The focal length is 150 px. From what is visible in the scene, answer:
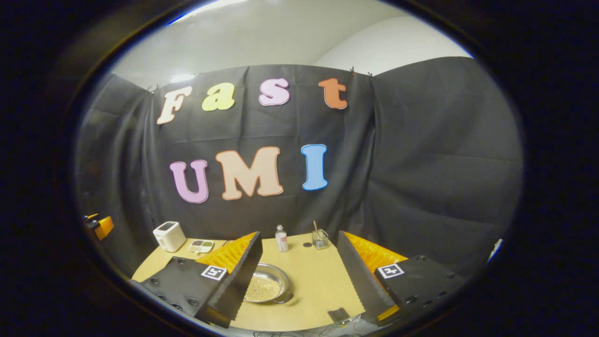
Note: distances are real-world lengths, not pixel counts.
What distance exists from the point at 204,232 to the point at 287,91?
1.19m

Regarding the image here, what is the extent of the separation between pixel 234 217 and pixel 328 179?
25.41 inches

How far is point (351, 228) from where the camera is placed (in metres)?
0.98

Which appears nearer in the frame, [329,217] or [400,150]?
[400,150]

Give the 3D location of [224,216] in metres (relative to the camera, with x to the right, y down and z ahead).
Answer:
(-0.471, 0.311, 0.809)

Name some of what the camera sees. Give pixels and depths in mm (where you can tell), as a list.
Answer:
- steel pot (266,285)
- short handle (287,299)
- yellow worktop (313,276): 501 mm

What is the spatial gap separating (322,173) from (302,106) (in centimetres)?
48.7

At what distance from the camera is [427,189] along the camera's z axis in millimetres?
513

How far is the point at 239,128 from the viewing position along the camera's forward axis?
0.80m

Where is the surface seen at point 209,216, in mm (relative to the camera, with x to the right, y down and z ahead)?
(-574, 309, 786)

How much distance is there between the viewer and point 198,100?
720mm

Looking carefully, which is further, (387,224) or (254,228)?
(254,228)

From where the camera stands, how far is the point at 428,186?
0.51 meters

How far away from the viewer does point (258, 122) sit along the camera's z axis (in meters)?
0.82

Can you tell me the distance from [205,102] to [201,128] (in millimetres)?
218

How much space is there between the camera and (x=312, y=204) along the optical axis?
0.93 m

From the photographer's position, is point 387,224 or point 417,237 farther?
point 387,224

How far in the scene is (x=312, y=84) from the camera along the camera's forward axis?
0.83m
